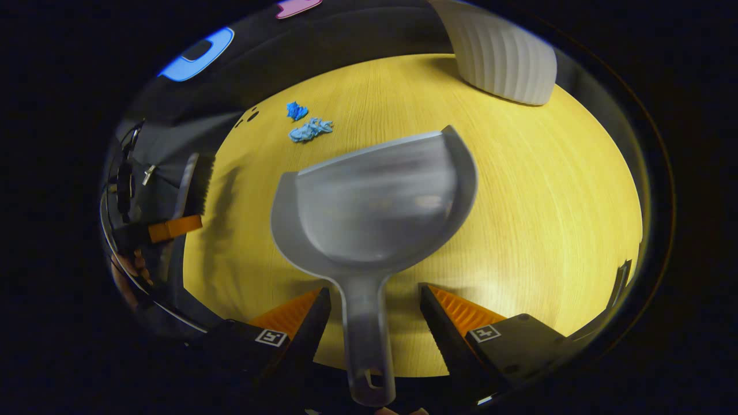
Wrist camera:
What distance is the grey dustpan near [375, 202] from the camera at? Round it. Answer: I'd estimate 7 inches.
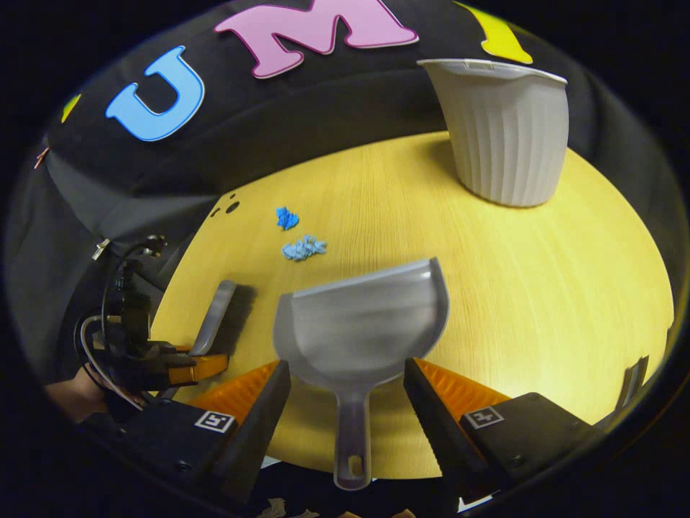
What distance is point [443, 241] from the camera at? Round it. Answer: I'd estimate 12 inches.
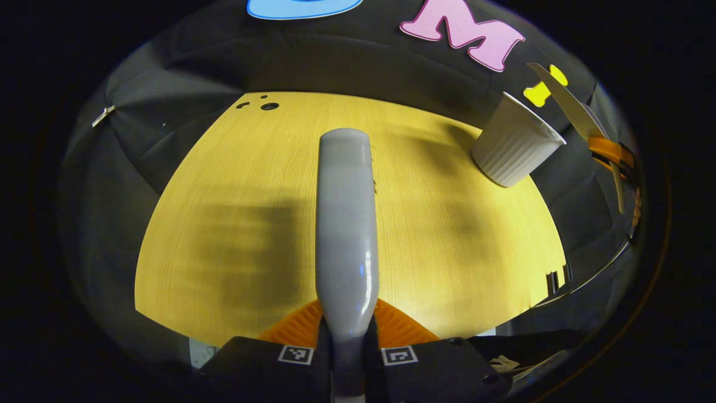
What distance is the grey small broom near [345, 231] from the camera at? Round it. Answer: I'd estimate 4 inches.
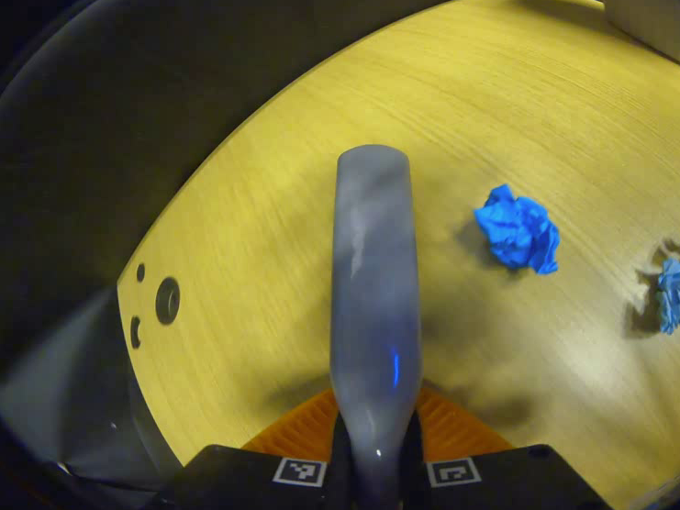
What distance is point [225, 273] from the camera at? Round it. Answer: I'd estimate 8 inches.
